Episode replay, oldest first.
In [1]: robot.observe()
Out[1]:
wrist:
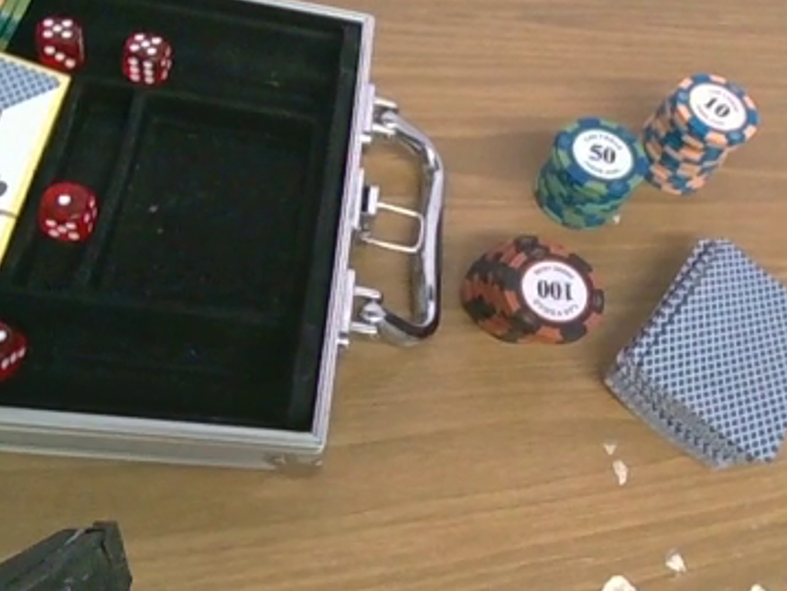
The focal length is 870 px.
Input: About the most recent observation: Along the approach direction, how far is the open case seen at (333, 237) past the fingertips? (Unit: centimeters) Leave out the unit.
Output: 22.5
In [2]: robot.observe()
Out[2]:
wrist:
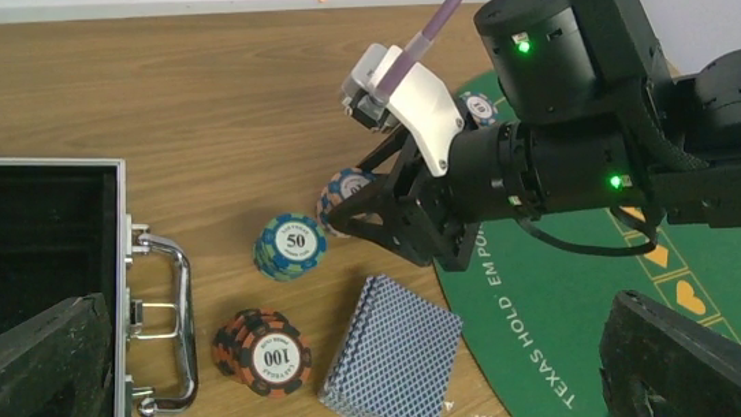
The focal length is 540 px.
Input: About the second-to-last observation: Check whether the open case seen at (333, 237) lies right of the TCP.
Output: no
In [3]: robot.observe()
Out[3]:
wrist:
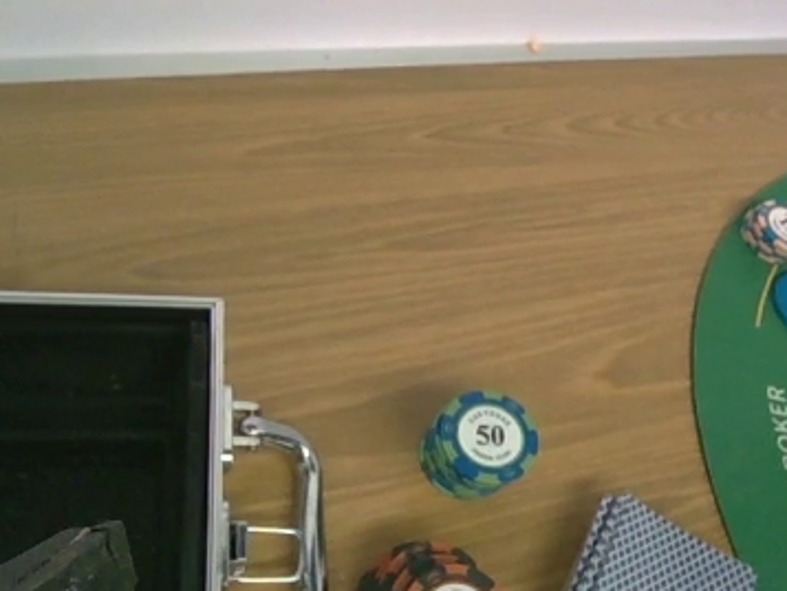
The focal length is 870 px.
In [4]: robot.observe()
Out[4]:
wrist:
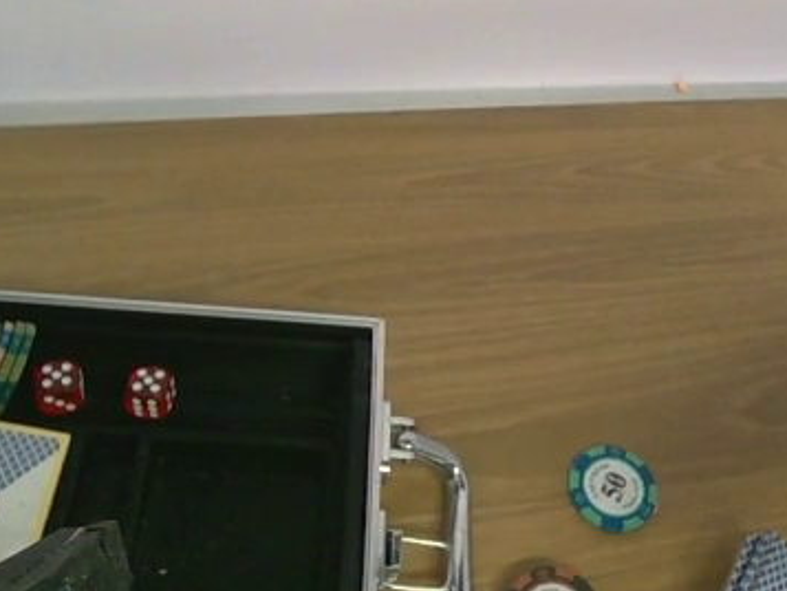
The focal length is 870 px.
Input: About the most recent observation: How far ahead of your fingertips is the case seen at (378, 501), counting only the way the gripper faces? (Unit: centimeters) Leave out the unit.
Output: 18.4
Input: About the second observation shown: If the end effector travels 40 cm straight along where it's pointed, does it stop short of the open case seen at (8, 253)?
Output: no
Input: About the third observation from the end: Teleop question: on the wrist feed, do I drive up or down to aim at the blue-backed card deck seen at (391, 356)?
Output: down
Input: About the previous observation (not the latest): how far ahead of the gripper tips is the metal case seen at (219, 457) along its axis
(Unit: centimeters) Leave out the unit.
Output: 18.3
